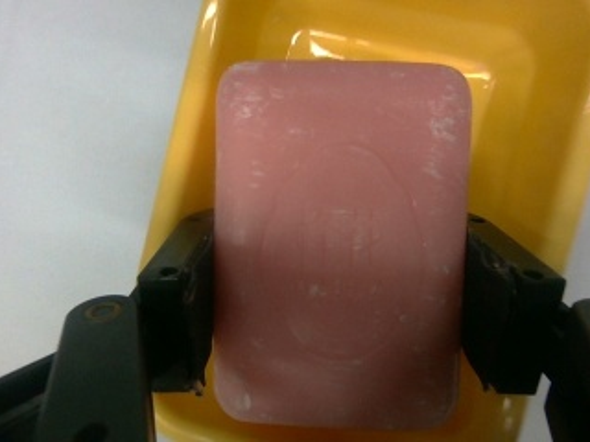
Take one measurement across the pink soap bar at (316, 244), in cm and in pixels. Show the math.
Real span ≈ 4.4 cm
Edge pixels: (216, 242), (463, 247)
Span in the image = √((463 - 216)² + (247 - 242)²) = 247 px
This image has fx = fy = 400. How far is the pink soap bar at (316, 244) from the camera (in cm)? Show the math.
Distance = focal length × real span / span in the image = 400 × 4.4 / 247 = 7.1 cm
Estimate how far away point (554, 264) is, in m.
0.086
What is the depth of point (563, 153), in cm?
8.6
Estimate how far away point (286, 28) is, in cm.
11.4
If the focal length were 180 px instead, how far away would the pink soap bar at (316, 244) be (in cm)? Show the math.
Distance = focal length × real span / span in the image = 180 × 4.4 / 247 = 3.2 cm
